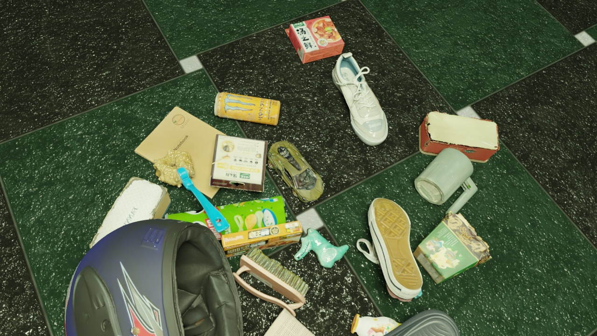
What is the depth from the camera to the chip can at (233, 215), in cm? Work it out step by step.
Opposite edges: (166, 217), (282, 198)
Physical span across the view ≈ 23.4 cm
Apparent span = sqrt((282 - 166)^2 + (217 - 198)^2) = 118 px
Focal length ≈ 430 px
Depth = focal length * physical span / apparent span = 430 * 23.4 / 118 = 85.3 cm
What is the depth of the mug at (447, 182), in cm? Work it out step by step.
Opposite edges: (469, 158), (428, 202)
Physical span across the view ≈ 13.0 cm
Apparent span = sqrt((469 - 428)^2 + (202 - 158)^2) = 60 px
Depth = focal length * physical span / apparent span = 430 * 13.0 / 60 = 93.2 cm
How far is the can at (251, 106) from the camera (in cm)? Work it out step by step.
Opposite edges: (214, 103), (279, 113)
Physical span across the view ≈ 15.1 cm
Apparent span = sqrt((279 - 214)^2 + (113 - 103)^2) = 66 px
Depth = focal length * physical span / apparent span = 430 * 15.1 / 66 = 98.4 cm
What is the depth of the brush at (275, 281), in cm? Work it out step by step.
Opposite edges: (240, 258), (304, 303)
Physical span across the view ≈ 14.9 cm
Apparent span = sqrt((304 - 240)^2 + (303 - 258)^2) = 78 px
Depth = focal length * physical span / apparent span = 430 * 14.9 / 78 = 82.1 cm
